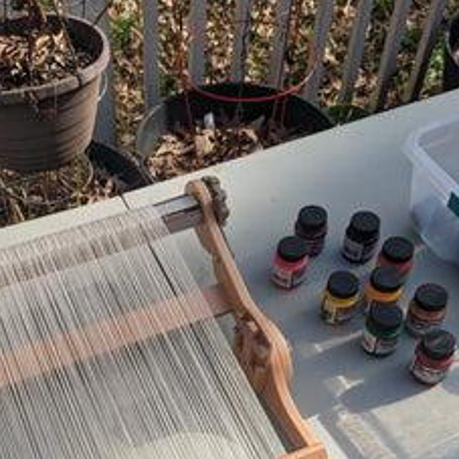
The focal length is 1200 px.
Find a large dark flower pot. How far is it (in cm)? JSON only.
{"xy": [227, 104], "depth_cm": 230.7}
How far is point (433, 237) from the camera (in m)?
1.59
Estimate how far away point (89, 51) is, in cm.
187.6
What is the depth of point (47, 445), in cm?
136.4
